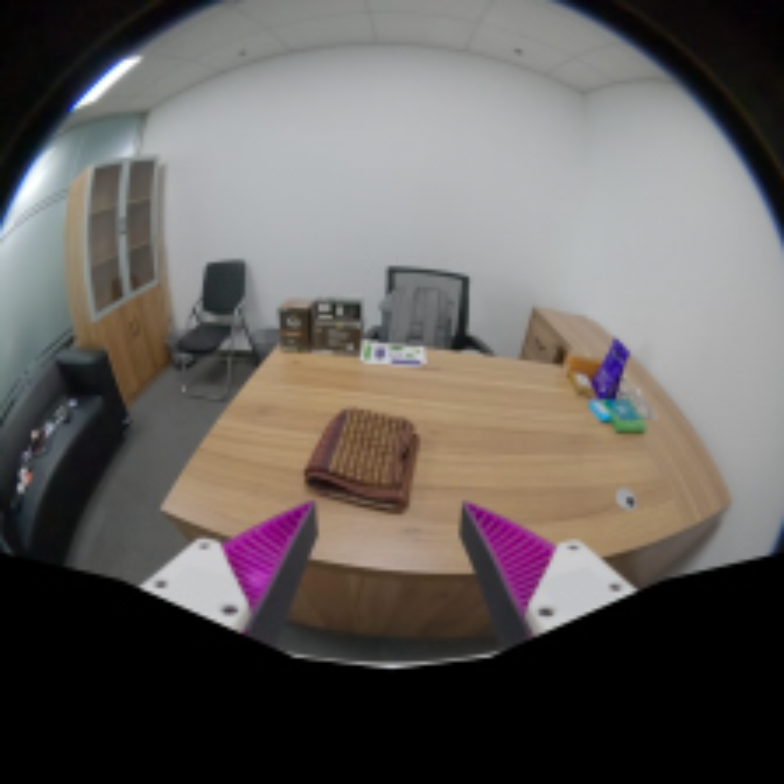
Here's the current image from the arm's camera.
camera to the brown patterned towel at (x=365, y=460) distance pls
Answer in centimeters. 52.7
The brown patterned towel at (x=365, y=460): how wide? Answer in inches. 6.6
